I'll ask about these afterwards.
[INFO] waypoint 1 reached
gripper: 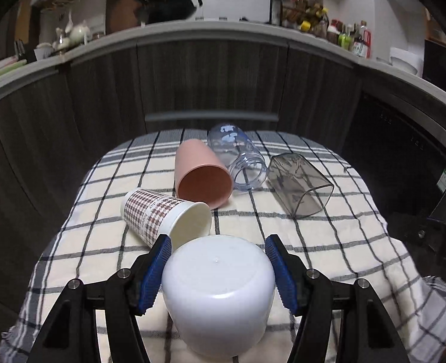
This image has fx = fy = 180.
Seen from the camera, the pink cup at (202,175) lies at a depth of 26 cm.
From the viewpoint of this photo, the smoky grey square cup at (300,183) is 23 cm away.
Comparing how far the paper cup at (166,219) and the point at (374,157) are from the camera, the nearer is the paper cup at (166,219).
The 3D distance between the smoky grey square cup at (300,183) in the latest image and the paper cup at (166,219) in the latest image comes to 17 cm.
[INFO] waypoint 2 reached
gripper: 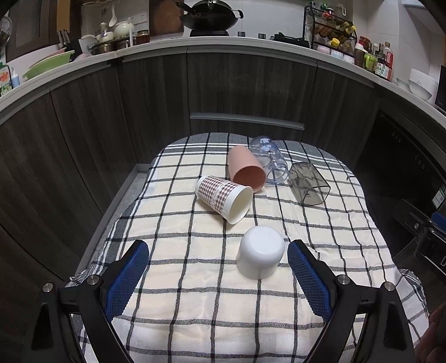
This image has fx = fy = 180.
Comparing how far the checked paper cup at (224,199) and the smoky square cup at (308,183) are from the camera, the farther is the smoky square cup.
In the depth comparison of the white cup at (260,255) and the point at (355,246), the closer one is the white cup at (260,255).
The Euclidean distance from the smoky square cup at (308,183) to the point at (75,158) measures 81 cm.
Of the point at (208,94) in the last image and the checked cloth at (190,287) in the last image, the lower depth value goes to the checked cloth at (190,287) in the last image.
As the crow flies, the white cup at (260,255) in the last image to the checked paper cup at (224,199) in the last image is 12 cm.
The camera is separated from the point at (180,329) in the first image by 8 cm.
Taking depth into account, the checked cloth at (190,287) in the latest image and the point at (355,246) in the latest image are 33 cm apart.
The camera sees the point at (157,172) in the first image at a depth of 32 cm.
